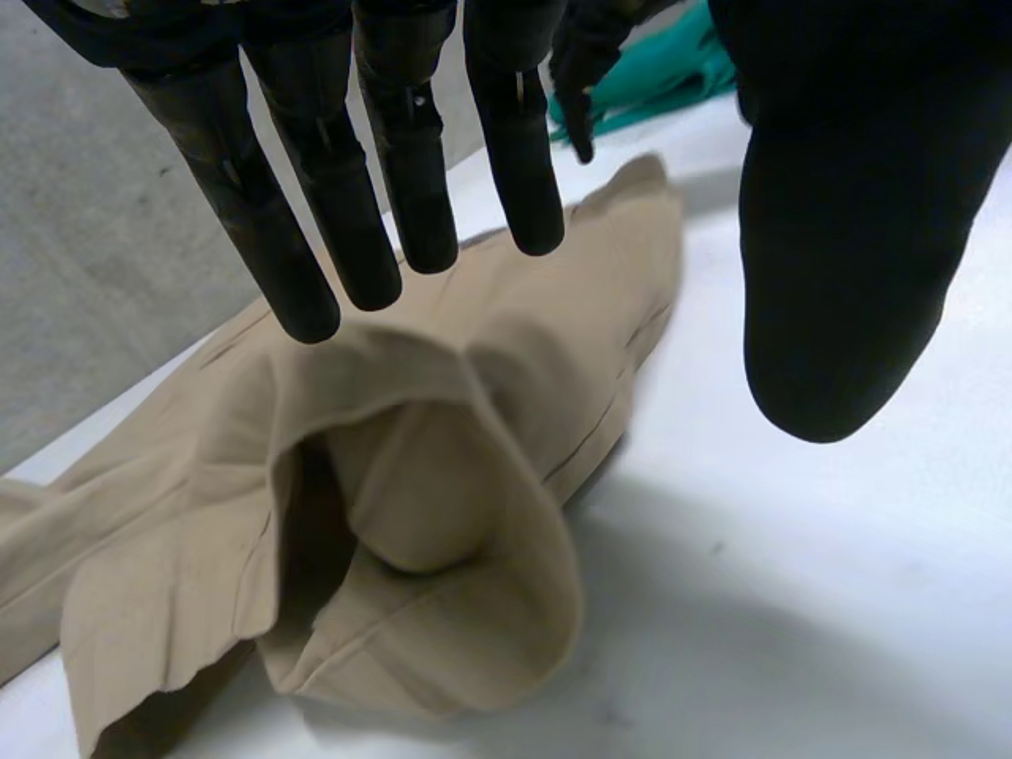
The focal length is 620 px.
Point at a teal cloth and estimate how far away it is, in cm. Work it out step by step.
Position in the image: (680, 67)
Edges: (638, 41), (668, 111)
Apparent size = √((668 - 638)² + (111 - 41)²) = 76 px
True size ≈ 7.3 cm
Depth = focal length · true size / apparent size = 620 · 7.3 / 76 = 59.6 cm
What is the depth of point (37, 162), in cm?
59.8
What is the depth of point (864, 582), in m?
0.175
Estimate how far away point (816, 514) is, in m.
0.197
